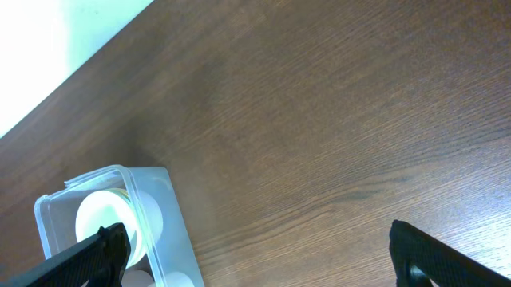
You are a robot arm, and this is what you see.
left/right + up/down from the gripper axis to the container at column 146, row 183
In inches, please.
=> 5.8 inches left / 5.0 inches down
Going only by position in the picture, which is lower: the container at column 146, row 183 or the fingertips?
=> the fingertips
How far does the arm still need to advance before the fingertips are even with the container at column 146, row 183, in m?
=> 0.226 meters
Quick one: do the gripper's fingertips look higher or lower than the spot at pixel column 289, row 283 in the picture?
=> higher
